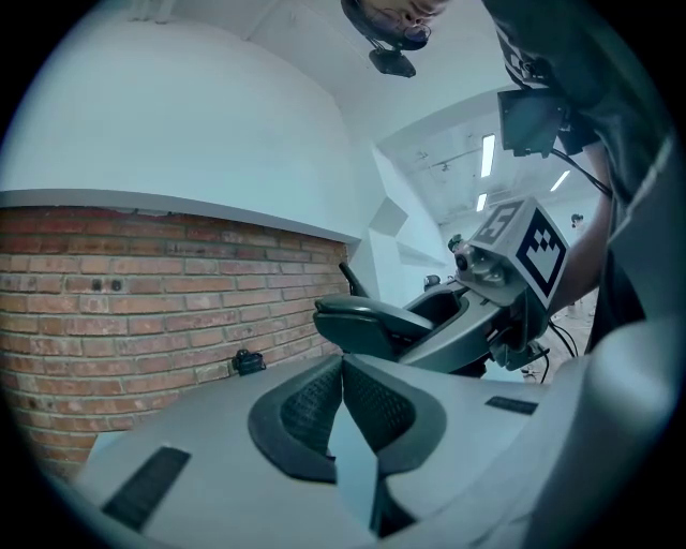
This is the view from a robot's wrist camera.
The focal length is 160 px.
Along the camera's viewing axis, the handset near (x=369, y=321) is 129 mm out.
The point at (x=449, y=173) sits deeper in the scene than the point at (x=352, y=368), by 2418 mm.
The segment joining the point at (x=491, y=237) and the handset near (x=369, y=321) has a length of 129 mm.
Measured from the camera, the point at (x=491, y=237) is 109 mm away.
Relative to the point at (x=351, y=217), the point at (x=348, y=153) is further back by 141 mm.
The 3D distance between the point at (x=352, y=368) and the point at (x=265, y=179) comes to 653 mm.
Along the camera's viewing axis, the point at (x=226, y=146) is 402 mm out.
